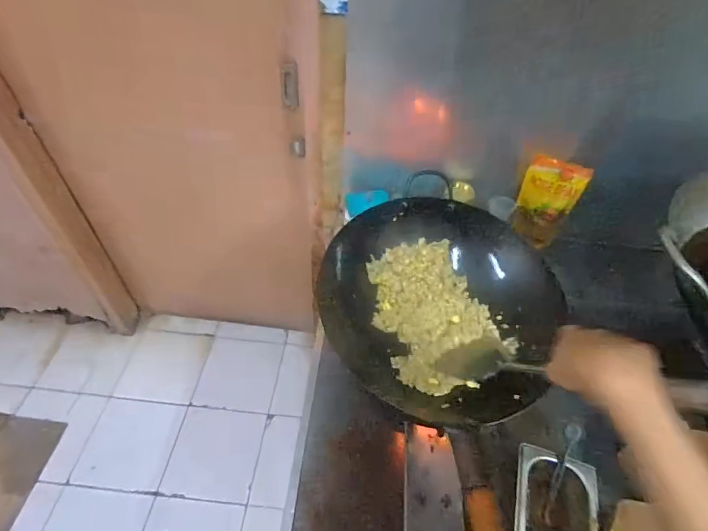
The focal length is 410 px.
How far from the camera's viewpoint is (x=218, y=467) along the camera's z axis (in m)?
1.42

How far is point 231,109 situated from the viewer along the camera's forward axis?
137.7 centimetres

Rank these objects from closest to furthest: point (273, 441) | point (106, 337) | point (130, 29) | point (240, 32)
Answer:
point (130, 29), point (240, 32), point (273, 441), point (106, 337)

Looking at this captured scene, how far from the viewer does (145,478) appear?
1.40 metres

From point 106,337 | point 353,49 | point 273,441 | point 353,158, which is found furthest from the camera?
point 106,337

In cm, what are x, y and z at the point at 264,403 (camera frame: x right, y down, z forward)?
(-33.9, 52.2, 156.1)

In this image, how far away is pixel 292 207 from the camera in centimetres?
146.6

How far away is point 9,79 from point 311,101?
31.57 inches

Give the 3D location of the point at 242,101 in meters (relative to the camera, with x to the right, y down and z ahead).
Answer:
(-0.372, -0.545, 1.375)

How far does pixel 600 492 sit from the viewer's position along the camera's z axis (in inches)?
24.48

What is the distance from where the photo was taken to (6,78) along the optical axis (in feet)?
3.40

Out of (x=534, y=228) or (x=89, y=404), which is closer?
(x=534, y=228)

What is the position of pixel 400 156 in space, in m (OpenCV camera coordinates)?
(0.109, -0.257, 0.978)

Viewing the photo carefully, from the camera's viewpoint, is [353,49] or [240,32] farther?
[240,32]

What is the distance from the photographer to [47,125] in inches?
45.45

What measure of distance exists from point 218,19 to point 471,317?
1195mm

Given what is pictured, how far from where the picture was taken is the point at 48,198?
4.151 ft

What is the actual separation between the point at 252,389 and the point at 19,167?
102.2 centimetres

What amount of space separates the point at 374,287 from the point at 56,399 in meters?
1.45

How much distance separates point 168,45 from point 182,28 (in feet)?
0.21

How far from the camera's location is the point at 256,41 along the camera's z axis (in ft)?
4.36

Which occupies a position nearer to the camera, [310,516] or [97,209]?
[310,516]

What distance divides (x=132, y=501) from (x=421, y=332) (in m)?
1.24
